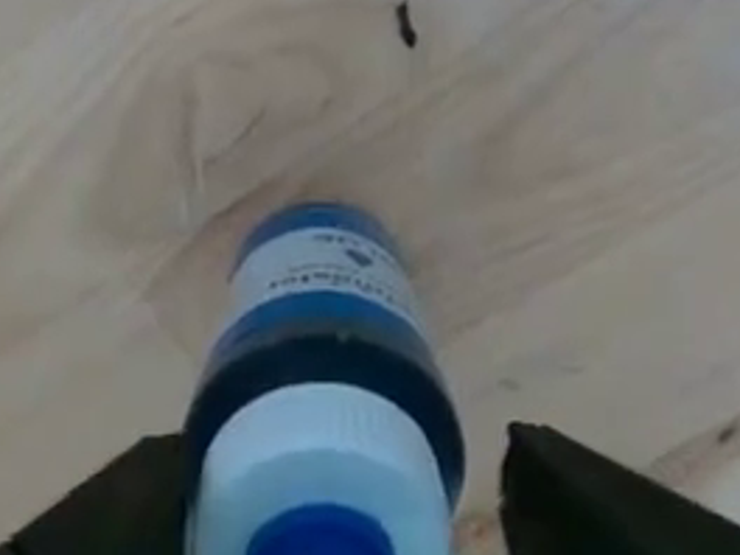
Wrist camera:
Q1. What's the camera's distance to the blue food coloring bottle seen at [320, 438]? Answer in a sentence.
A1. Relative to the camera, the blue food coloring bottle seen at [320, 438] sits at a depth of 95 mm.

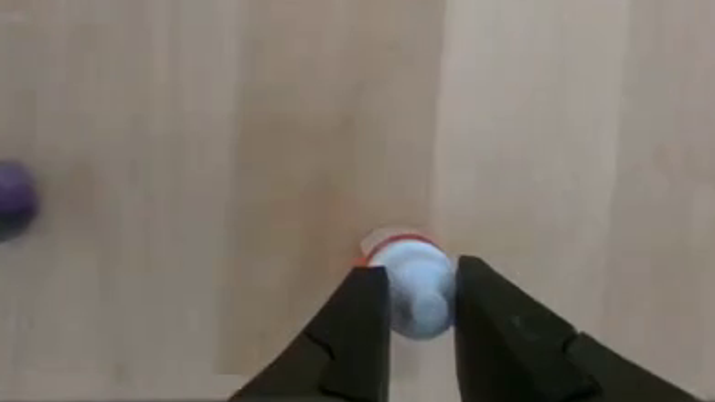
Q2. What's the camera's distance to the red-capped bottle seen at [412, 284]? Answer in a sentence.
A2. Relative to the camera, the red-capped bottle seen at [412, 284] sits at a depth of 101 mm.

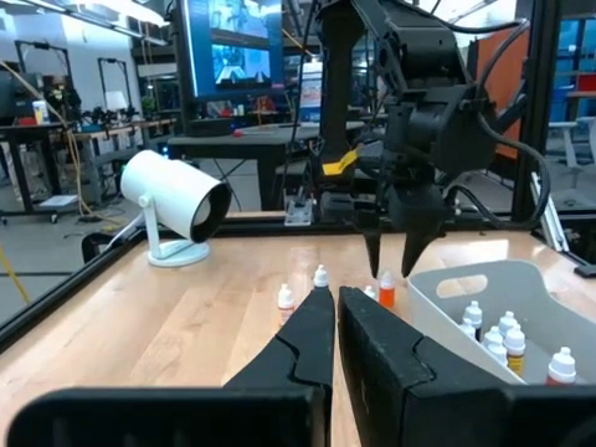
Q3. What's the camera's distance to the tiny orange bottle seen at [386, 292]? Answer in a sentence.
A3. Relative to the camera, the tiny orange bottle seen at [386, 292] sits at a depth of 489 mm.

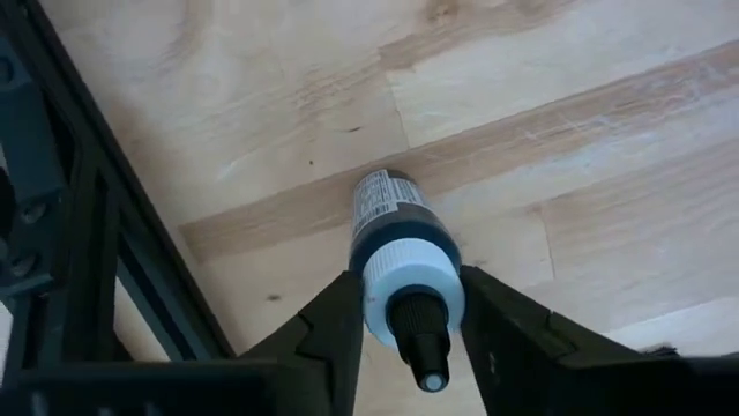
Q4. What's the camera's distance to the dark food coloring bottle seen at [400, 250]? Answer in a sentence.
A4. Relative to the camera, the dark food coloring bottle seen at [400, 250] sits at a depth of 95 mm.

